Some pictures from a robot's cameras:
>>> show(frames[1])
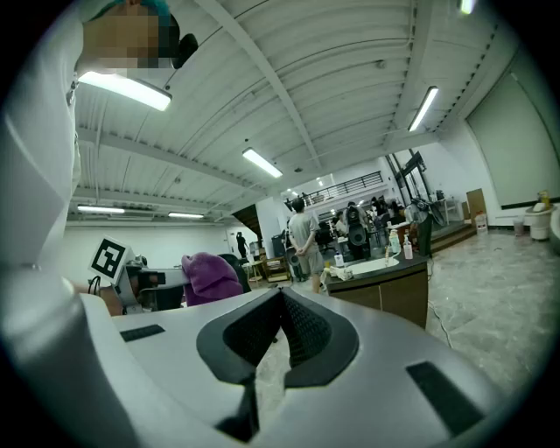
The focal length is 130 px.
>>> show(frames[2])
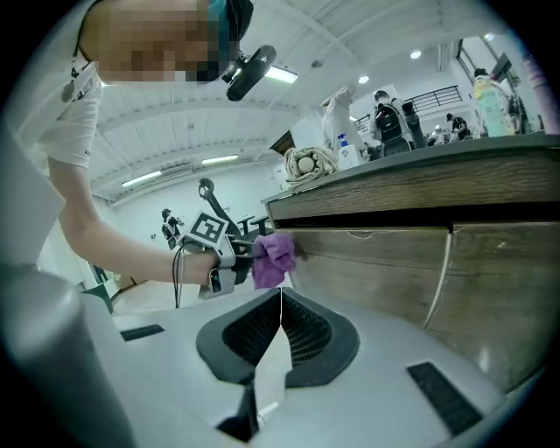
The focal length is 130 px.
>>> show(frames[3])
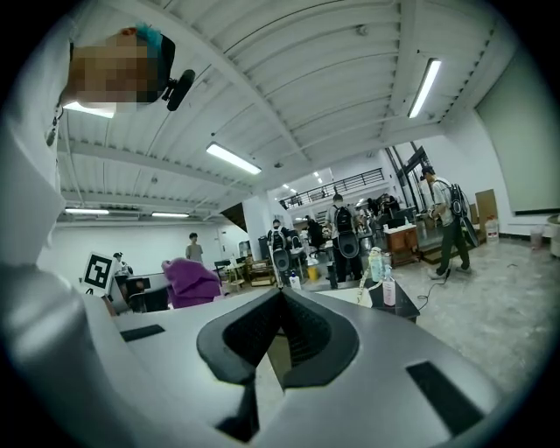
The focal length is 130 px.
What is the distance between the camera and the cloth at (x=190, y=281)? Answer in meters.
0.20 meters
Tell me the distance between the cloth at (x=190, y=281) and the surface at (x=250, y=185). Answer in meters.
3.82 meters
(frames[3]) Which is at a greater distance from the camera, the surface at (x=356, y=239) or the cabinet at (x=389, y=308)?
the surface at (x=356, y=239)
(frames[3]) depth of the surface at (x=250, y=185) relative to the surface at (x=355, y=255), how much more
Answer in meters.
1.71 meters
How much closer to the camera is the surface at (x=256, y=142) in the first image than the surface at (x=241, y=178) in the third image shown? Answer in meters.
0.95 meters
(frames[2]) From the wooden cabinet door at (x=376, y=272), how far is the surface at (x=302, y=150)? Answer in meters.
0.25 meters
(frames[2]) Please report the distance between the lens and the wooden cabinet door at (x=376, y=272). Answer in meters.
0.19 meters
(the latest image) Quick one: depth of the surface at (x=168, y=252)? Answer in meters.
3.69 meters
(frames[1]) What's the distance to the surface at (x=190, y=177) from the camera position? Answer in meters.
2.44 meters
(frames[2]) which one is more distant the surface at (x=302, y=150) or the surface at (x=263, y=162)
the surface at (x=263, y=162)
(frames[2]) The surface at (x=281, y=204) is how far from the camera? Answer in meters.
0.32 meters
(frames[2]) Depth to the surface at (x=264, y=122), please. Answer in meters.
3.08 meters
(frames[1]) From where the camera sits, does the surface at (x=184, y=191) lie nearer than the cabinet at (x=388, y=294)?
no
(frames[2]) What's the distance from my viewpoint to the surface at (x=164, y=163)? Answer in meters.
2.62 meters
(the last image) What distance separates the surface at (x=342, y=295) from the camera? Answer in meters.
0.75 meters
